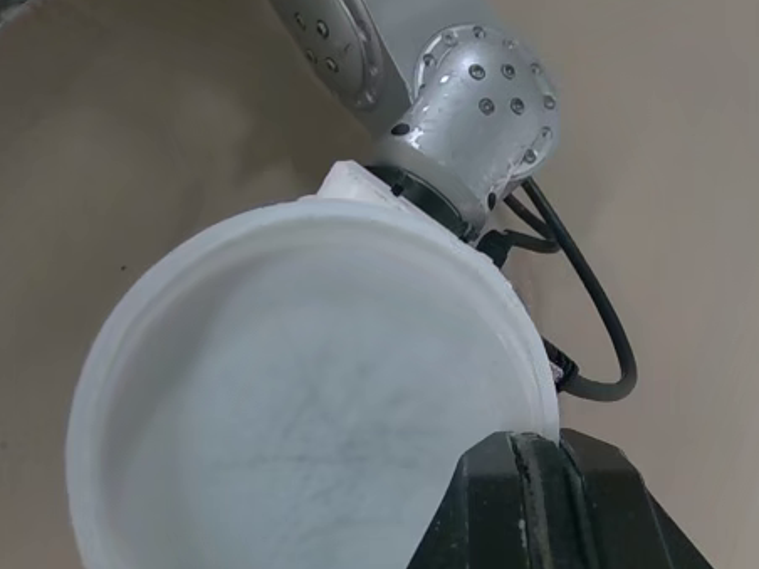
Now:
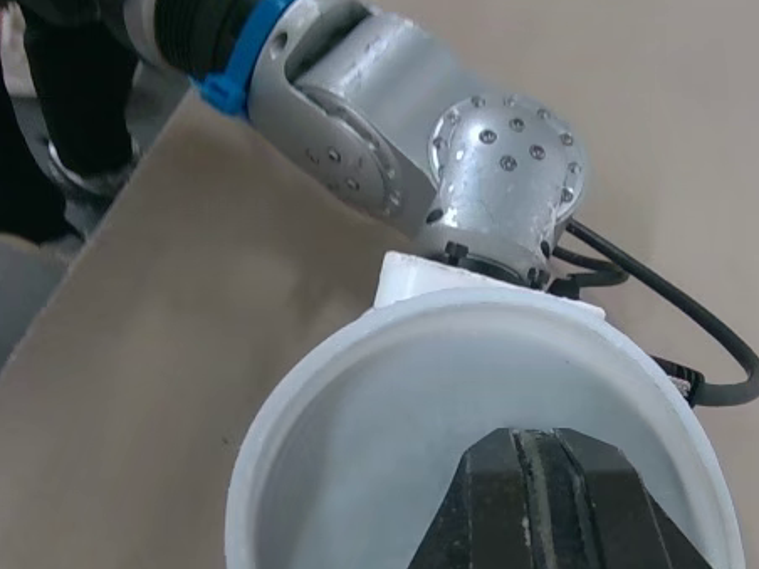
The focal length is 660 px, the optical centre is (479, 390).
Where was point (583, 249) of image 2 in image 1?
[528, 202]
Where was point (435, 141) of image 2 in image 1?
[426, 57]
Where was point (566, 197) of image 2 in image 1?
[529, 158]
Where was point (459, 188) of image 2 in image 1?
[432, 112]
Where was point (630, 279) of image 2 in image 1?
[559, 252]
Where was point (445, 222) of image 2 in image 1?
[408, 140]
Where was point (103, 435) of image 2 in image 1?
out of view
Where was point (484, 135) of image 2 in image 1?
[474, 69]
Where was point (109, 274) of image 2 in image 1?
[38, 57]
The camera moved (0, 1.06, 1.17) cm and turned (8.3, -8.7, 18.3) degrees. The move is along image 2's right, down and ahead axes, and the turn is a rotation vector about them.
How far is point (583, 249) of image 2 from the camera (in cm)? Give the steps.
Same point in image 1: (528, 202)
Lens distortion: small
Corrected for the turn = (528, 202) rotated by (-8.3, 8.7, -18.3) degrees = (580, 277)
Shift in y = 277 − 249 = 28 px
Pixels from centre = 277 − 390 = -113 px
Depth = (focal length × move down − pixels from centre × move ahead) / shift = (660 × 1.06 − (-113) × 1.17) / 28 = (699.6 − (-132.21)) / 28 = 831.81 / 28 = 29.7 cm
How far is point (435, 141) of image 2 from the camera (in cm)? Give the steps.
Same point in image 1: (426, 57)
Lens distortion: small
Corrected for the turn = (426, 57) rotated by (-8.3, 8.7, -18.3) degrees = (444, 186)
Shift in y = 186 − 141 = 45 px
Pixels from centre = 186 − 390 = -204 px
Depth = (focal length × move down − pixels from centre × move ahead) / shift = (660 × 1.06 − (-204) × 1.17) / 45 = (699.6 − (-238.68)) / 45 = 938.28 / 45 = 20.9 cm
